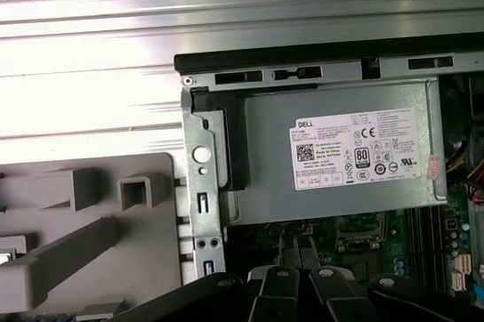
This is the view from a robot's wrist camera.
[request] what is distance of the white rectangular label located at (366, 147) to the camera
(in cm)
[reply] 21 centimetres.
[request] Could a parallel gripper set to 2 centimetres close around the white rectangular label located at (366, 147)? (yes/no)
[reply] No.
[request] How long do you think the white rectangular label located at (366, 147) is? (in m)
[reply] Approximately 0.08 metres.
